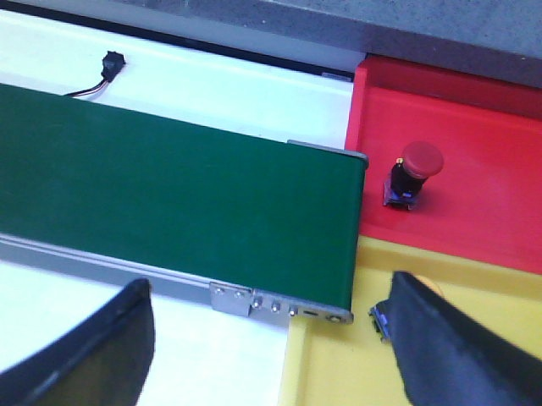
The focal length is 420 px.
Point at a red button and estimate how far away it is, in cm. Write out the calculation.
Location: (422, 156)
Opposite edges: (403, 159), (443, 159)
Size in pixels = 443 - 403 = 40 px
Physical size ~ 3.6 cm
Depth = focal length * physical size / size in pixels = 420 * 3.6 / 40 = 37.8 cm
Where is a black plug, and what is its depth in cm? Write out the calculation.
Location: (113, 63)
Opposite edges: (103, 76), (119, 53)
Size in pixels = sqrt((119 - 103)**2 + (76 - 53)**2) = 28 px
Physical size ~ 3.6 cm
Depth = focal length * physical size / size in pixels = 420 * 3.6 / 28 = 54.0 cm
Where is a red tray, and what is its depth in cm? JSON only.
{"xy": [478, 211], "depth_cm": 44.9}
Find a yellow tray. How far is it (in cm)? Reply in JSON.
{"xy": [341, 365], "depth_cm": 36.0}
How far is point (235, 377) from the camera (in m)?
0.351
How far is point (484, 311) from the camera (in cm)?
39.2
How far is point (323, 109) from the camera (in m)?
0.516
